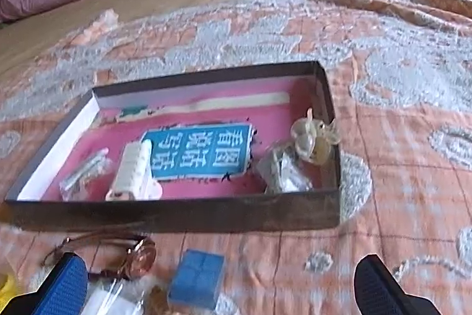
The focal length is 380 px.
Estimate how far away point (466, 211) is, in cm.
25.0
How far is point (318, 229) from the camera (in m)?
0.280
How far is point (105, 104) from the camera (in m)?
0.504
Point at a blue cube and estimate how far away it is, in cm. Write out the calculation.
Location: (201, 270)
Opposite edges: (175, 274), (219, 283)
Size in the image = √((219 - 175)² + (283 - 274)²) = 45 px
Actual size ≈ 3.0 cm
Distance = focal length × actual size / size in the image = 380 × 3.0 / 45 = 25.3 cm
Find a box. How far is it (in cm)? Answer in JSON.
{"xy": [266, 97], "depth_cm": 45.0}
